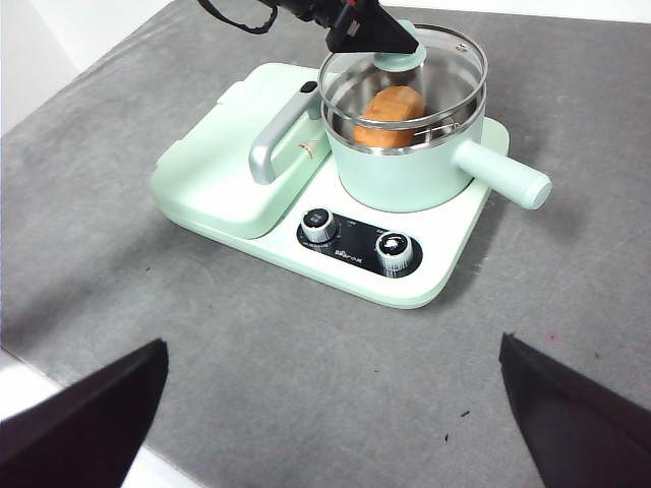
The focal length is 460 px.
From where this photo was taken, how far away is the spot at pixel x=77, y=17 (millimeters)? Maybe 1326 mm.
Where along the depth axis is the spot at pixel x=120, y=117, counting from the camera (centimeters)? It's roughly 77.7 cm from the lens.
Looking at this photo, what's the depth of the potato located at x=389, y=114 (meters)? Maybe 0.430 m.
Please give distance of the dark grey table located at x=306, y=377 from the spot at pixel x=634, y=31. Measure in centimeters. Close to 66.5 cm.
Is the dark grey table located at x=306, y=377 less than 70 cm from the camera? Yes.
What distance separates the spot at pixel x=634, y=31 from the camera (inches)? The depth is 25.8 in.
